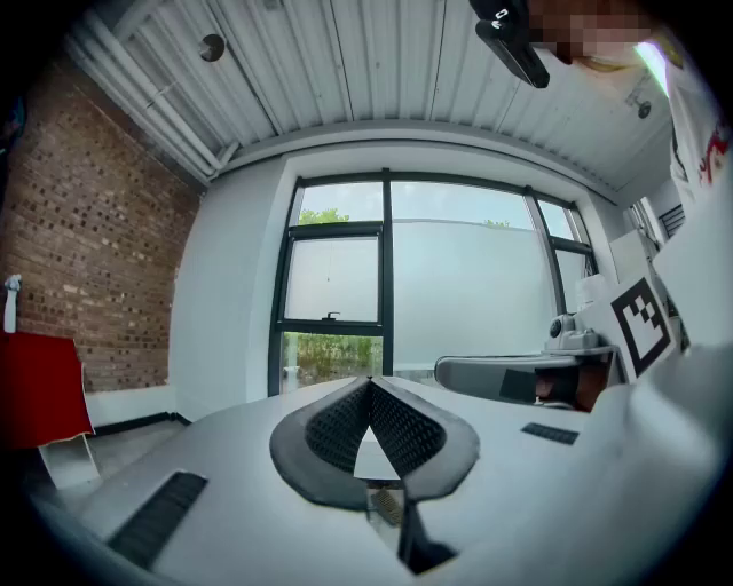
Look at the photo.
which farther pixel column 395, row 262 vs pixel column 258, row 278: Pixel column 395, row 262.
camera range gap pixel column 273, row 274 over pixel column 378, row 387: 1.22 m.
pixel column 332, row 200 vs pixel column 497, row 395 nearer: Pixel column 497, row 395.
